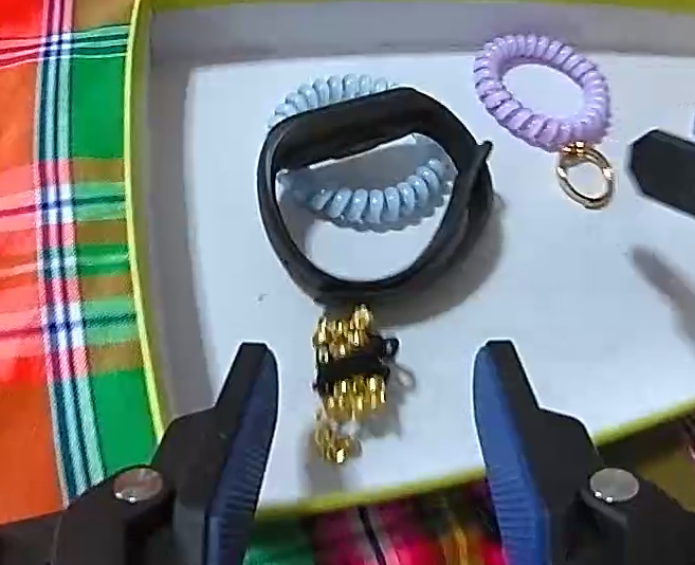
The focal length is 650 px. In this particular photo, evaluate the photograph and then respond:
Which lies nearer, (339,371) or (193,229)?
(339,371)

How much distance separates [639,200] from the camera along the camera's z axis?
0.674ft

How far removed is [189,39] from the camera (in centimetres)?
19.2

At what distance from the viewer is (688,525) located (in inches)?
2.78

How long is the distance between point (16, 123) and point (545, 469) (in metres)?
0.173

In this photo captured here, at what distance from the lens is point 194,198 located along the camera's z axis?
177 millimetres

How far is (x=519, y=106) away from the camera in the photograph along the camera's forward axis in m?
0.204

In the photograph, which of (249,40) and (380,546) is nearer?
(380,546)

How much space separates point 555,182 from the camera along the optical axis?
0.202 meters

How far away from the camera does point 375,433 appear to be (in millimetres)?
157

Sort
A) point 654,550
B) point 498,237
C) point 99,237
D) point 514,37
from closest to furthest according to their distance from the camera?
point 654,550
point 99,237
point 498,237
point 514,37

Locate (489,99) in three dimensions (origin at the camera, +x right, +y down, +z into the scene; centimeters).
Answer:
(4.7, -6.0, 20.8)

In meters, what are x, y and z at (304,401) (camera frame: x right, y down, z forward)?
(-0.011, 0.029, 0.157)

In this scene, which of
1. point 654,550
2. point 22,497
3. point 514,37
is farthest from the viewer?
point 514,37

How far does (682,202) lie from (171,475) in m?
0.135

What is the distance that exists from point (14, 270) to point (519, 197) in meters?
0.150

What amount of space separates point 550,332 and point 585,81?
102 mm

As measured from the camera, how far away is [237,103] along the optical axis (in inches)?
7.67

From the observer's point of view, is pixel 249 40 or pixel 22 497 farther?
pixel 249 40

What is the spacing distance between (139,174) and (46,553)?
0.099 metres

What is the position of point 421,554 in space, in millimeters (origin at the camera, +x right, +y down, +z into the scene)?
(17, 65, 145)

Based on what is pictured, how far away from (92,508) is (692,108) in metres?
0.258

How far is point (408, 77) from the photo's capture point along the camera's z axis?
0.211 meters
